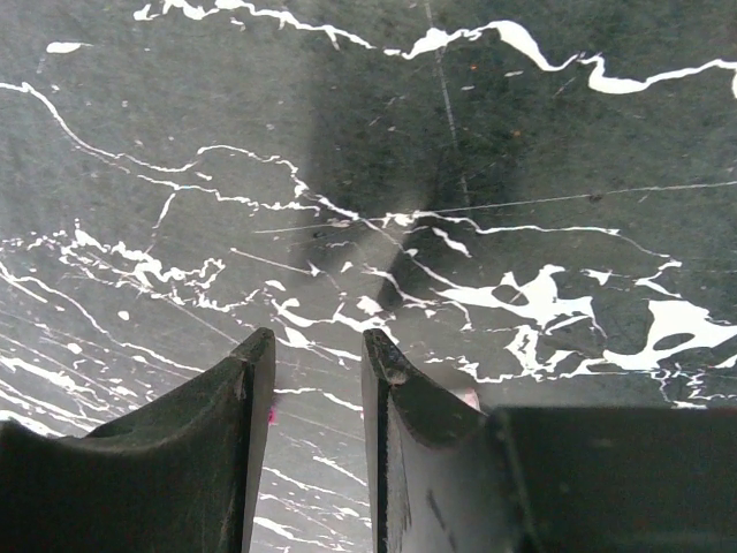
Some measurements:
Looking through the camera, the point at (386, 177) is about one hundred twenty-four millimetres away.
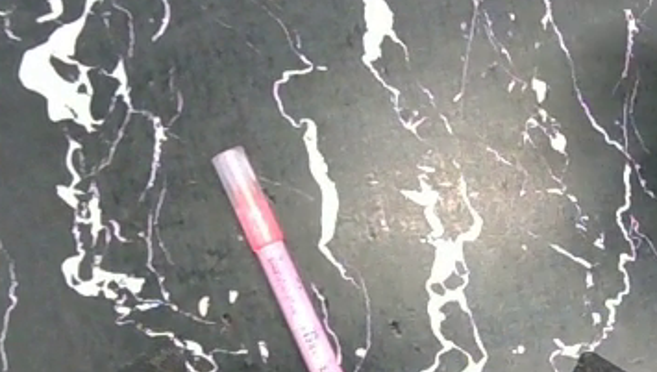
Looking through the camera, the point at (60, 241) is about three hundred fourteen millimetres away.
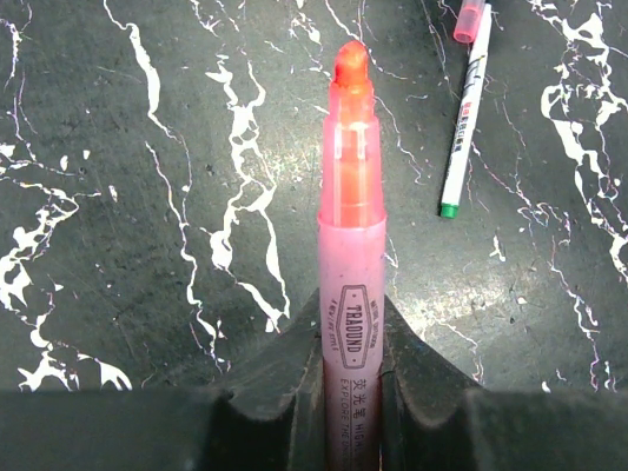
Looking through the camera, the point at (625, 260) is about three hundred four millimetres away.
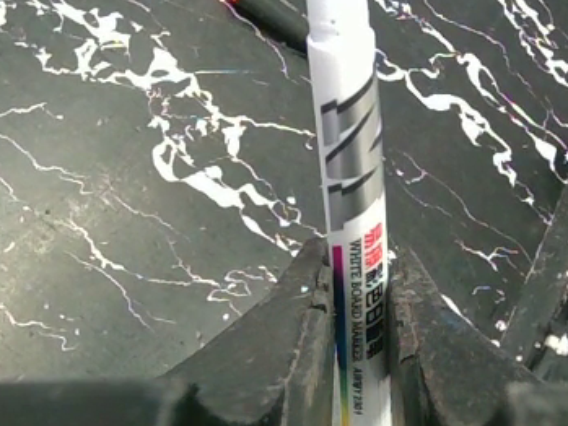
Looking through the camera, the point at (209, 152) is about three hundred sixty-eight millimetres away.
